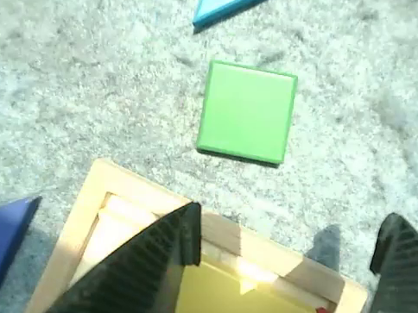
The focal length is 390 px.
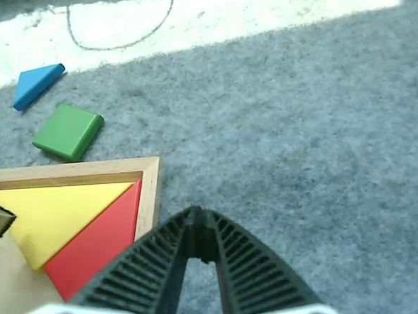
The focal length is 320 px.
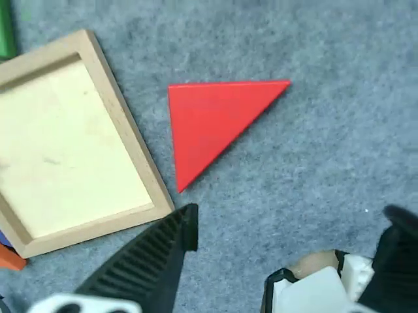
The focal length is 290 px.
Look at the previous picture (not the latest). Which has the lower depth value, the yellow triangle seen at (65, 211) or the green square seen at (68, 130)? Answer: the yellow triangle
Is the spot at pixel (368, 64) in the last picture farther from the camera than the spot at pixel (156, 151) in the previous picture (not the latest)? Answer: no
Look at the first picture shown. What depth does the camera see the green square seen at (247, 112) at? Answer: 0.151 m
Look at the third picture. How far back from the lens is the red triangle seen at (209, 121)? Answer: 0.168 m
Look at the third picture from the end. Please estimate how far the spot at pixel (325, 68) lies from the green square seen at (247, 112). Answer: 0.038 m
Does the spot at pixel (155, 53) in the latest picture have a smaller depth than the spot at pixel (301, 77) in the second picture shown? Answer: yes
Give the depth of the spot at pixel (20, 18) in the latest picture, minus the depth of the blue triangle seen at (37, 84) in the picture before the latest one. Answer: -0.080 m
